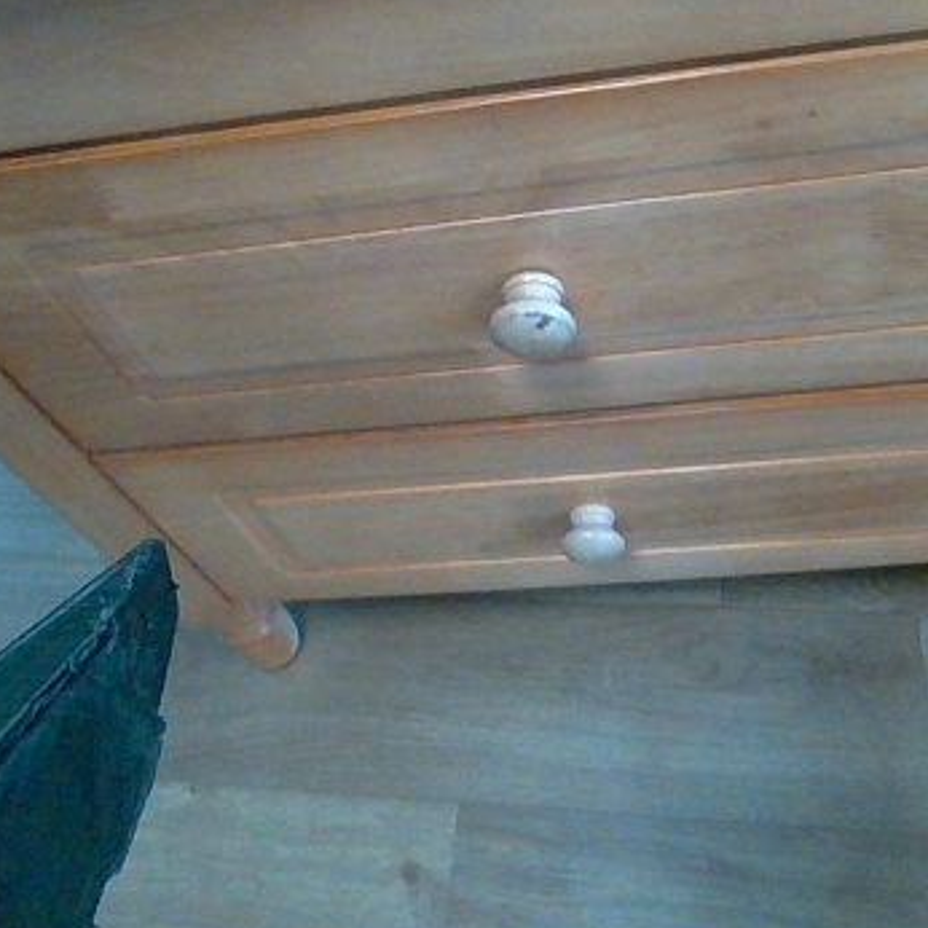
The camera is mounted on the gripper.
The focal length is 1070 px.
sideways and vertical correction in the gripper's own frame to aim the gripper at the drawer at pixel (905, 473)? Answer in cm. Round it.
right: 14, down: 18
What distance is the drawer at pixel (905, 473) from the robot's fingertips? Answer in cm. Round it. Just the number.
34
